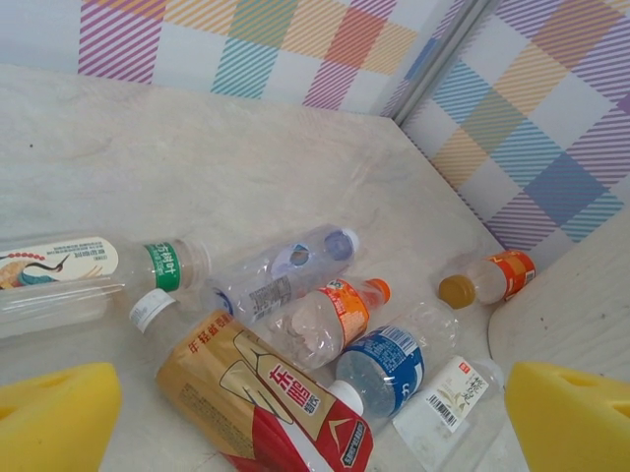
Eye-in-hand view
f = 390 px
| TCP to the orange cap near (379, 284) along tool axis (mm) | 271 |
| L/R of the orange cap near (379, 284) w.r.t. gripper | right |
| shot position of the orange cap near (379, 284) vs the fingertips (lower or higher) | higher |
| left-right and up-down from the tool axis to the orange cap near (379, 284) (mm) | right by 72 / down by 148 |
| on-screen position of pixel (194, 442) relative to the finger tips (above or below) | below |
